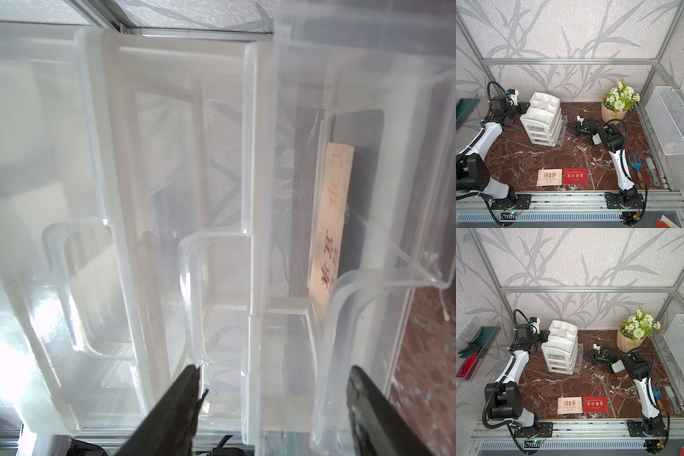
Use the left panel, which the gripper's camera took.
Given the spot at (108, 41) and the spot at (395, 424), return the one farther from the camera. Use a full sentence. Of the spot at (108, 41) and the spot at (395, 424), the one sitting further away is the spot at (108, 41).
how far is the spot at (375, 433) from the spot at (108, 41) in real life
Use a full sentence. The straight-line distance between the spot at (108, 41) and the spot at (375, 433) is 15.4 centimetres.
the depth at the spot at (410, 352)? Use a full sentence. The estimated depth of the spot at (410, 352) from the camera is 10.5 centimetres.
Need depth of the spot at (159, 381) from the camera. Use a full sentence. From where the picture was taken, the spot at (159, 381) is about 16.4 centimetres away.
